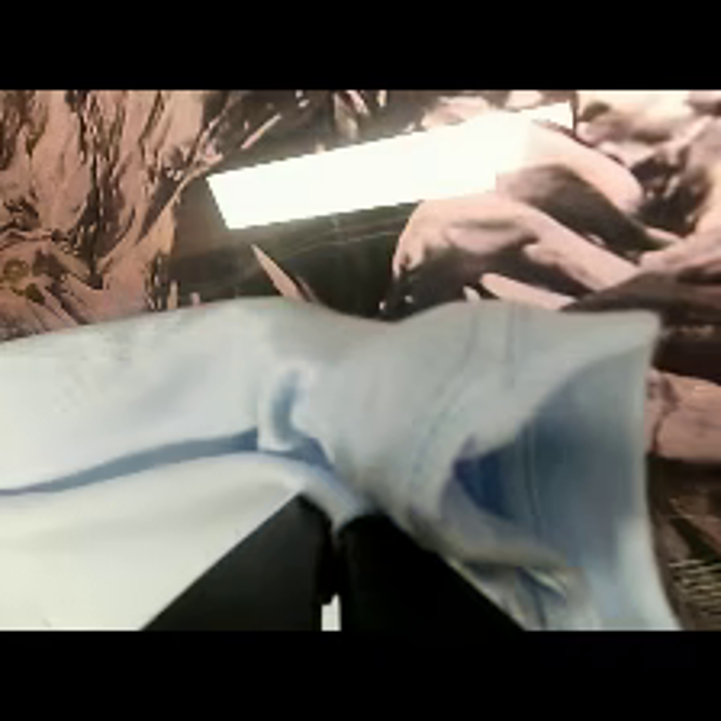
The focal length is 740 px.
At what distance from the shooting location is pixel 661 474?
0.17 metres

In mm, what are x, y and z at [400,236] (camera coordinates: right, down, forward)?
(20, -37, 168)

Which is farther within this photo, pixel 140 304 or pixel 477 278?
pixel 140 304

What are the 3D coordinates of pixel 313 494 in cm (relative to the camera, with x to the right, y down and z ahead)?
(0.0, 2.0, 15.4)

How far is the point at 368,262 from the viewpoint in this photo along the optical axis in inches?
6.93

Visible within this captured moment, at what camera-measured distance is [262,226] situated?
187mm

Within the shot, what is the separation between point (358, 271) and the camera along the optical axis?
17.9cm

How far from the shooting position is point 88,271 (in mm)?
229

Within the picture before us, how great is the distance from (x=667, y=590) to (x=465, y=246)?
0.10 meters

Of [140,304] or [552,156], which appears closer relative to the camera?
[552,156]

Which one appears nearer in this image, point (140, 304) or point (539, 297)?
point (539, 297)

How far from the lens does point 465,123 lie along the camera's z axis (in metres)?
0.15

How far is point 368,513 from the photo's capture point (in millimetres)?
141

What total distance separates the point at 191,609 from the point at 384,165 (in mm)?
105

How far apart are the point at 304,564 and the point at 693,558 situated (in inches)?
4.15

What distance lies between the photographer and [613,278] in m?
0.15

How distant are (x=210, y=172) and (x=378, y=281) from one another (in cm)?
5.1

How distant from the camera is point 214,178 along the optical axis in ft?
0.61

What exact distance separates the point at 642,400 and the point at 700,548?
0.04 meters

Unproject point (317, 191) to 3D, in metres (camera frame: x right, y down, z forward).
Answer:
(0.001, -0.049, 0.173)

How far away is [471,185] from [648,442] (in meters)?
0.07
